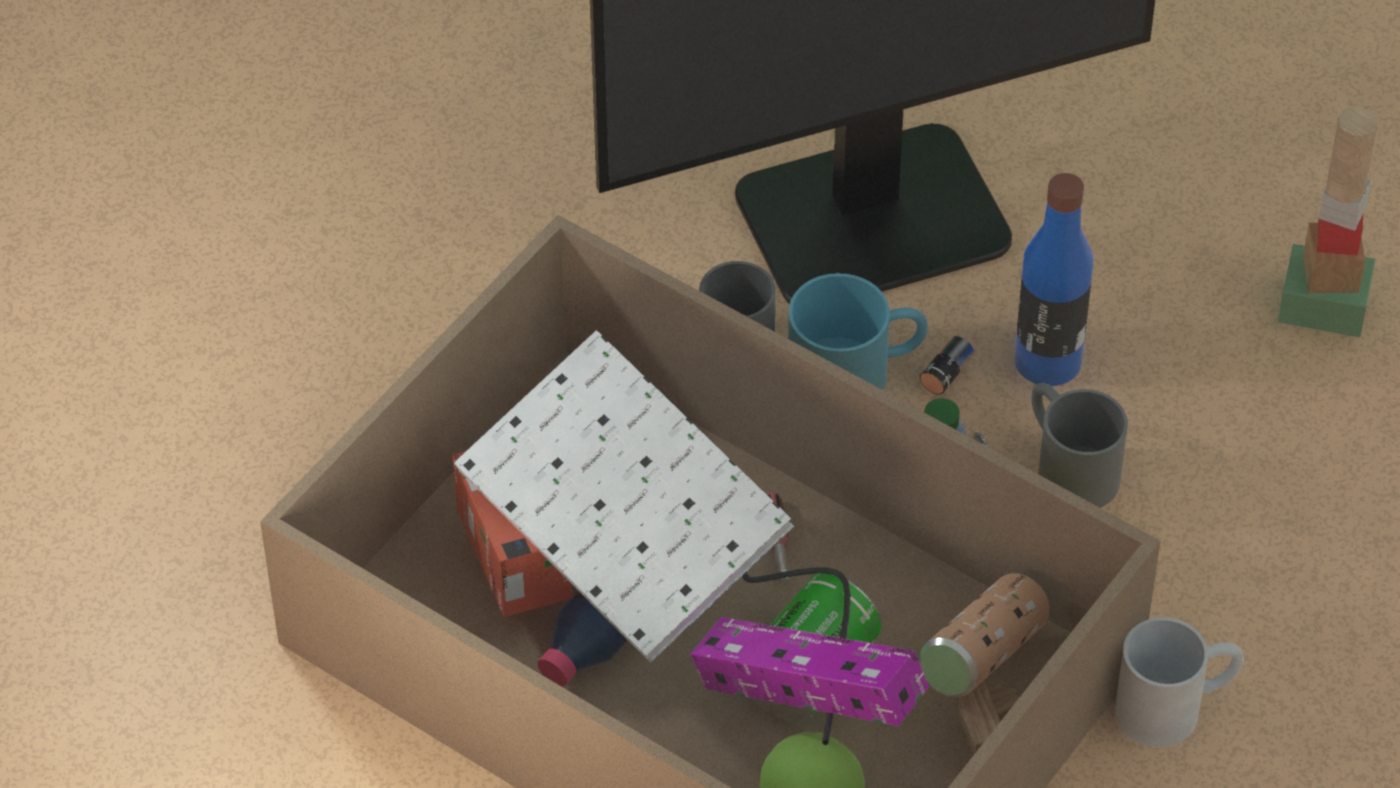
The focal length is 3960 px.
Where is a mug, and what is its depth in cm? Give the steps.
Position in the image: (1167, 680)
Edge pixels: (1143, 744), (1194, 628)
Size in the image = √((1194 − 1143)² + (744 − 628)²) = 127 px
Physical size ≈ 10.5 cm
Distance = focal length × physical size / size in the image = 3960 × 10.5 / 127 = 327.4 cm
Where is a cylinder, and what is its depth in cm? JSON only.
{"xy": [1351, 154], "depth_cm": 335.3}
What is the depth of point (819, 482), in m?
3.390
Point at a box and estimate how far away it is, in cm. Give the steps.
Position in the image: (810, 670)
Edge pixels: (802, 707), (816, 634)
Size in the image = √((816 − 802)² + (707 − 634)²) = 74 px
Physical size ≈ 5.8 cm
Distance = focal length × physical size / size in the image = 3960 × 5.8 / 74 = 310.4 cm
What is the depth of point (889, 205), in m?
3.596
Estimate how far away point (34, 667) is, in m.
3.294
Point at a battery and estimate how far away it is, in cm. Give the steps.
Position in the image: (947, 365)
Edge pixels: (927, 389), (966, 341)
Size in the image = √((966 − 927)² + (389 − 341)²) = 62 px
Physical size ≈ 5.6 cm
Distance = focal length × physical size / size in the image = 3960 × 5.6 / 62 = 357.7 cm
